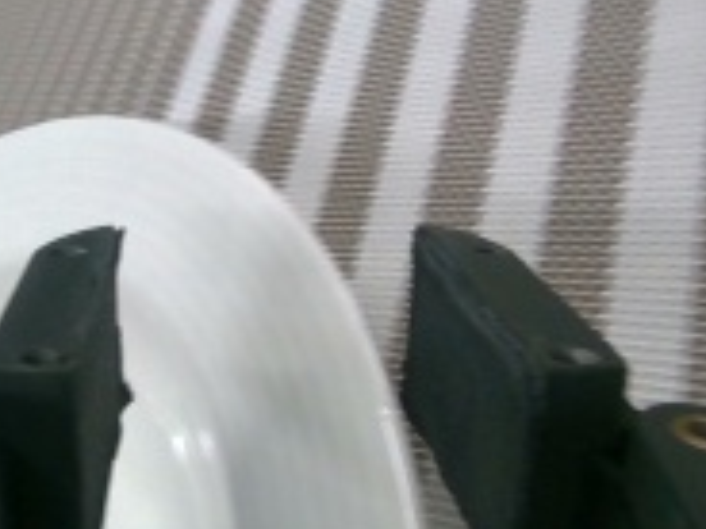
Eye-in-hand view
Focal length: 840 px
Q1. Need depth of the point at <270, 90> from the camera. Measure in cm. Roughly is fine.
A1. Maybe 19 cm.

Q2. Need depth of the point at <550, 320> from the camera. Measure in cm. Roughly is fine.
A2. Maybe 8 cm.

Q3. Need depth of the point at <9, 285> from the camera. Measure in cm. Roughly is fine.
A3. Maybe 17 cm.

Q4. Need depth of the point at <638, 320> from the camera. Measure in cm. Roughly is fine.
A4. Maybe 13 cm.

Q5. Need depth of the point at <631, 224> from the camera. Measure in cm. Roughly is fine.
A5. Maybe 14 cm.

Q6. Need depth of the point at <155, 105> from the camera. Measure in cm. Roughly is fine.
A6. Maybe 21 cm.

